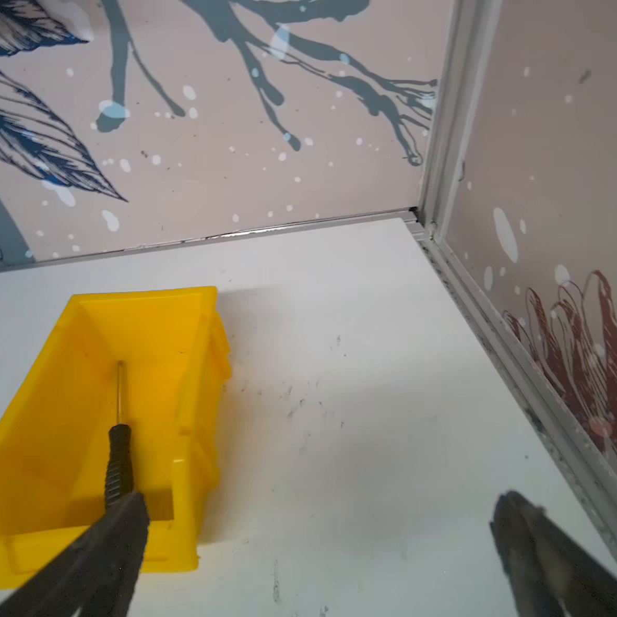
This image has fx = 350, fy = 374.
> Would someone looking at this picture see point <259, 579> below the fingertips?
Yes.
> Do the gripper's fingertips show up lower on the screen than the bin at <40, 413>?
Yes.
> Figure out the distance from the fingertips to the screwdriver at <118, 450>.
237 millimetres.
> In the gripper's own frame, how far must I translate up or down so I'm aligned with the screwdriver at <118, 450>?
123 millimetres down.
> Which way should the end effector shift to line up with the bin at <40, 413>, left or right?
Left.
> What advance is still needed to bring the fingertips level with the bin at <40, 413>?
120 millimetres.
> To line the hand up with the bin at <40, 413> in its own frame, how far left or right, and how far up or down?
186 millimetres left, 76 millimetres down.
